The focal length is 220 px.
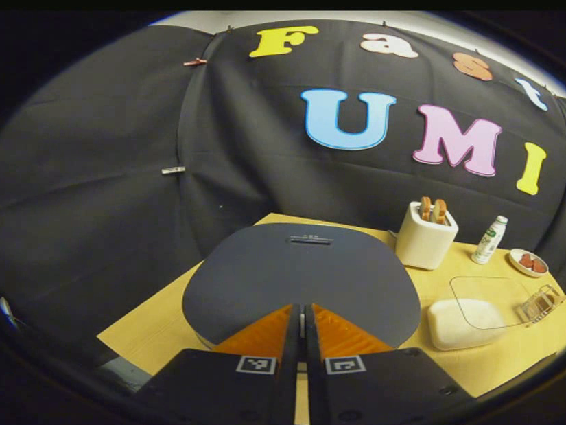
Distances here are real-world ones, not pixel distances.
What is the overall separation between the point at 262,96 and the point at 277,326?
0.875 m

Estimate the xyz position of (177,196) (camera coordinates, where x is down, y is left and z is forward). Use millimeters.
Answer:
(-94, 506, 960)

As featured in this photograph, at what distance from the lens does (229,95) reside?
74.5 cm

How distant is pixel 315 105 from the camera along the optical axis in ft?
2.316

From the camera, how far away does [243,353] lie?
75 mm

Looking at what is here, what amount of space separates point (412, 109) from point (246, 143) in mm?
648

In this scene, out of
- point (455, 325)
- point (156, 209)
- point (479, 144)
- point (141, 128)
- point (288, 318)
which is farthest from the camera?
point (156, 209)

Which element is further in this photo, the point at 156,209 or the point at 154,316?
the point at 156,209

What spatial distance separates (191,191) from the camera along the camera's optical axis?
3.255 feet

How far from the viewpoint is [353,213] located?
2.841 ft

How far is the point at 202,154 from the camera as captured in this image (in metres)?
0.911

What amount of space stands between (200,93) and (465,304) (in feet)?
4.088

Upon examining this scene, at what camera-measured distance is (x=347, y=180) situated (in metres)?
0.811

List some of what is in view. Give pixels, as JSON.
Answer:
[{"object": "chopstick holder", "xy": [538, 305]}, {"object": "rice cooker", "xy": [301, 276]}]

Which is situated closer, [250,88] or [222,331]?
[222,331]

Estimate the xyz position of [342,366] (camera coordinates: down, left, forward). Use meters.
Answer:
(0.067, -0.021, 0.062)

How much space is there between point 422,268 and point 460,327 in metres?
0.263

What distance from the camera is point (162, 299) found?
1.431 feet
